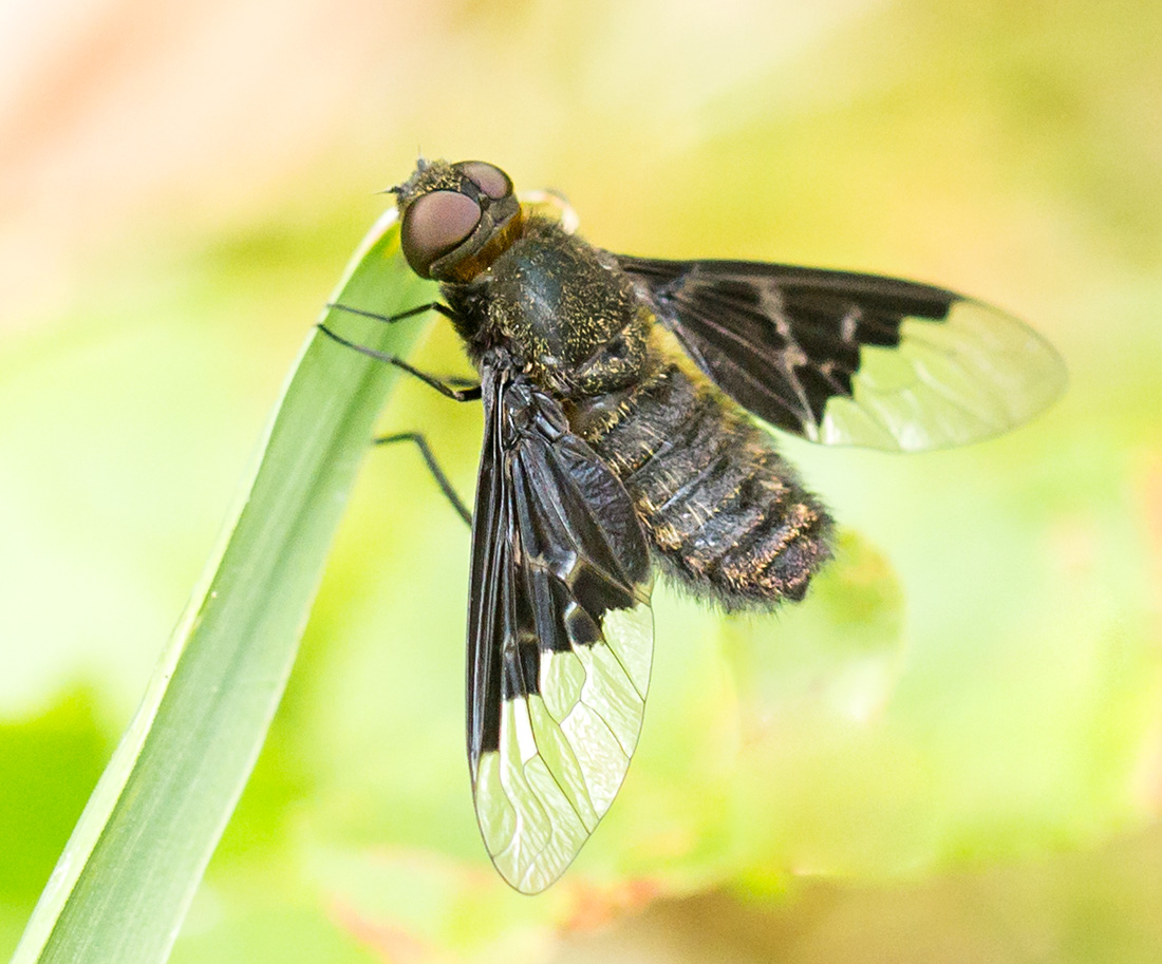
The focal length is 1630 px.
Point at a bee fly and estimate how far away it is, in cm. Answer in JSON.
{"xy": [655, 462], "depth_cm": 2.9}
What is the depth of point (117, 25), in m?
0.04
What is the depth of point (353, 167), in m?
0.04
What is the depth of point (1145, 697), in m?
0.03
